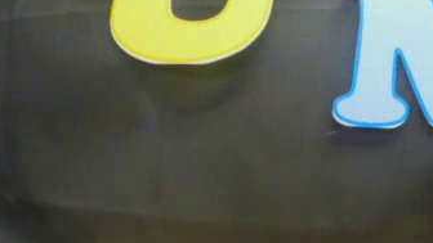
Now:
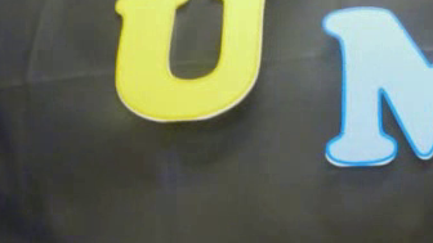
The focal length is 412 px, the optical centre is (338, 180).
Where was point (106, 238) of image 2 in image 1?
[84, 190]
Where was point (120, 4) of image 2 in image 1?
out of view
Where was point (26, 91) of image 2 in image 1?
[13, 28]
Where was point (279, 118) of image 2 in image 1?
[284, 70]
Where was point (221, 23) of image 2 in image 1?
out of view
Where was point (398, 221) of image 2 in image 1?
[400, 190]
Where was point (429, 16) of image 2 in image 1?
out of view
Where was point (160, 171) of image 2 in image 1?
[149, 119]
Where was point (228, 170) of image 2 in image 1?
[224, 122]
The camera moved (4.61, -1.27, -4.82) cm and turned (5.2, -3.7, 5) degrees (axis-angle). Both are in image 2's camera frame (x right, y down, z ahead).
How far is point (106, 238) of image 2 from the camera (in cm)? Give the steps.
In image 1: (84, 190)
Lens distortion: too large to triangulate
Estimated depth ≈ 72.2 cm
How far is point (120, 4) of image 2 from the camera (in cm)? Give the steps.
In image 1: out of view, so can't triangulate
Estimated depth ≈ 68.7 cm
